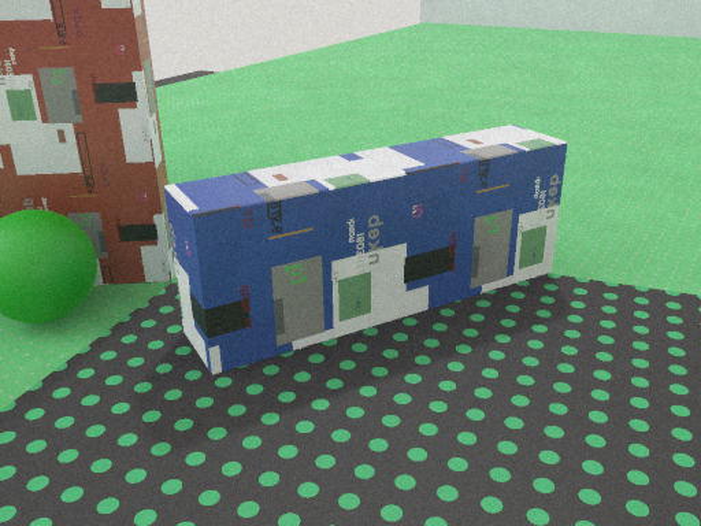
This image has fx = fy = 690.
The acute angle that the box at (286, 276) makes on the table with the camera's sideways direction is 29°.
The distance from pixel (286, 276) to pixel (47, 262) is 135 mm.
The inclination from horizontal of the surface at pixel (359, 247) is 90°.
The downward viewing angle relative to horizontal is 26°.
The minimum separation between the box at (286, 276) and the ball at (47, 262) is 58 mm.
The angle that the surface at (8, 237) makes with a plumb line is 54°.
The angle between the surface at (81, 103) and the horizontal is 90°.
